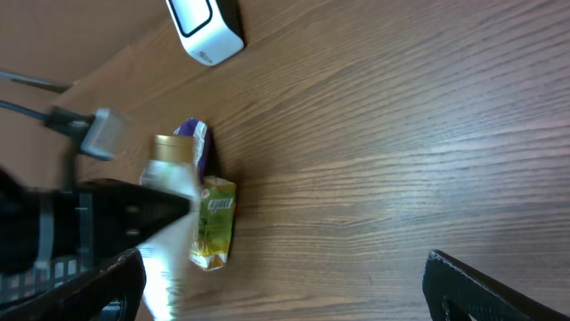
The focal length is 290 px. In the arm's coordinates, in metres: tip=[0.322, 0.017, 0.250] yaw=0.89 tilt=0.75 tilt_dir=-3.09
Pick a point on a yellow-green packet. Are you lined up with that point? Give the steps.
Yellow-green packet: pixel (212, 239)
Spot straight below the gripper: (409, 212)
Error right in the image ≈ -0.267 m
Error up in the image ≈ -0.050 m
Image right, in the arm's axes = (cos(yaw), sin(yaw)) = (cos(0.89), sin(0.89)) = (0.629, 0.777)
Image up, in the arm's axes = (-sin(yaw), cos(yaw)) = (-0.777, 0.629)
Move = error right * image right + error up * image up = -0.267 * (0.629, 0.777) + (-0.050) * (-0.777, 0.629) = (-0.129, -0.239) m
Goal = tip + move = (0.322, 0.017) + (-0.129, -0.239) = (0.193, -0.222) m
Length of the move = sqrt((-0.129)^2 + (-0.239)^2) = 0.272 m
Lined up (within 0.02 m)? 0.272 >= 0.02, so no
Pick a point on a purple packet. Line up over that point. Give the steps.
Purple packet: pixel (192, 128)
Spot straight below the gripper: (409, 212)
Error right in the image ≈ -0.315 m
Error up in the image ≈ 0.121 m
Image right, in the arm's axes = (cos(yaw), sin(yaw)) = (cos(0.89), sin(0.89)) = (0.629, 0.777)
Image up, in the arm's axes = (-sin(yaw), cos(yaw)) = (-0.777, 0.629)
Move = error right * image right + error up * image up = -0.315 * (0.629, 0.777) + 0.121 * (-0.777, 0.629) = (-0.292, -0.169) m
Goal = tip + move = (0.322, 0.017) + (-0.292, -0.169) = (0.030, -0.152) m
Length of the move = sqrt((-0.292)^2 + (-0.169)^2) = 0.337 m
Lined up to begin with (within 0.02 m)? 0.337 >= 0.02, so no
